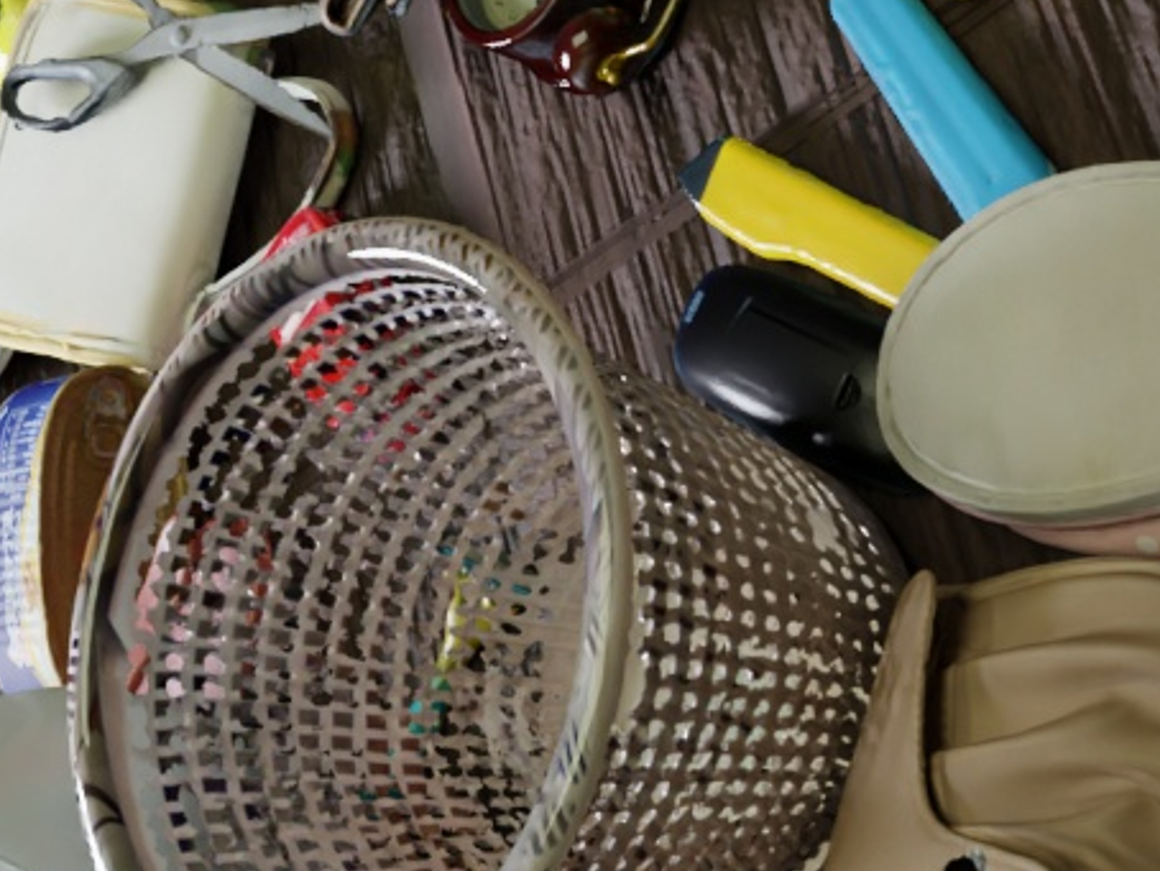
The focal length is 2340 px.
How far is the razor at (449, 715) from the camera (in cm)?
85.9
